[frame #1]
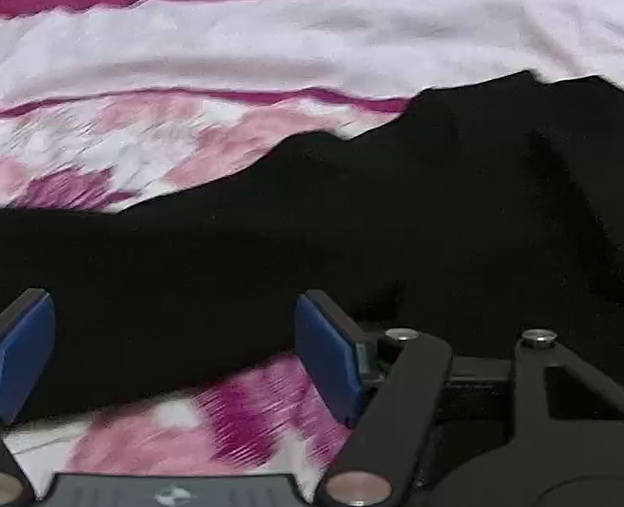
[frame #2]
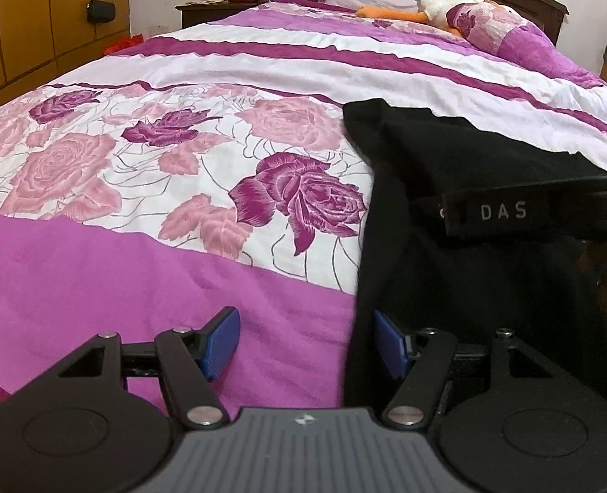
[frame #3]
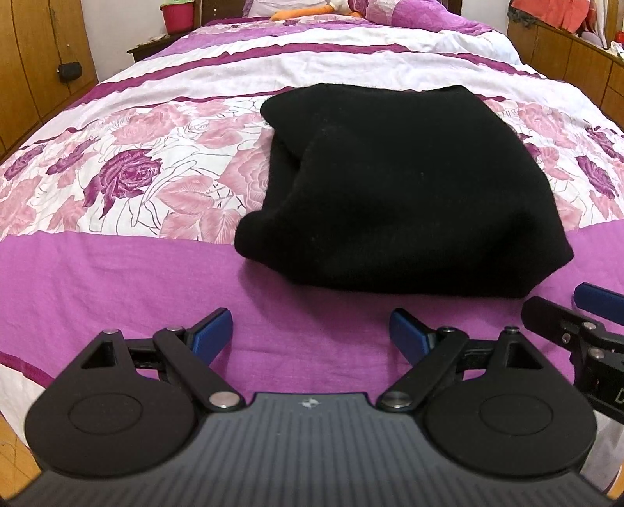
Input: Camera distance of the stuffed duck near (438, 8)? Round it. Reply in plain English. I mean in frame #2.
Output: Around 118 cm.
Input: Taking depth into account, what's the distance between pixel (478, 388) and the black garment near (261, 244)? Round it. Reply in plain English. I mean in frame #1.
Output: Straight line: 15 cm.
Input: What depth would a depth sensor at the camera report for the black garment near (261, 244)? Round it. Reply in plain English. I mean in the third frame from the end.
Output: Close to 24 cm.
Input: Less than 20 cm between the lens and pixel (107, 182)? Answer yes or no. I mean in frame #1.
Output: No
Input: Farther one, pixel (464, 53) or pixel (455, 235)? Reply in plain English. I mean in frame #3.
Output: The more distant is pixel (464, 53).
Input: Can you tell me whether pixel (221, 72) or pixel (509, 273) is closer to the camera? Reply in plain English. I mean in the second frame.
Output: Pixel (509, 273), by the look of it.
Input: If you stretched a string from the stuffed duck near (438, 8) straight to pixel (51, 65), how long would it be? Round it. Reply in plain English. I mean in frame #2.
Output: Around 210 cm, point to point.
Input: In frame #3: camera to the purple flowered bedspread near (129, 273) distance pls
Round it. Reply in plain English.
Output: Depth: 17 cm.
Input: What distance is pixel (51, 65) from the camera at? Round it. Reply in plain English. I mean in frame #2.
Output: 136 cm.
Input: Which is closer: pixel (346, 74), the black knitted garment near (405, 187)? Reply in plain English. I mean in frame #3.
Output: The black knitted garment near (405, 187) is in front.
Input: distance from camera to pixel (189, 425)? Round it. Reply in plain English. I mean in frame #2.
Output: Somewhere near 6 cm.
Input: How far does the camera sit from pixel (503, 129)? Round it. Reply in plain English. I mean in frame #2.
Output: Pixel (503, 129) sits about 38 cm away.
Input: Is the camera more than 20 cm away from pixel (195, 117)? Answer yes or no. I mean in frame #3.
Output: Yes
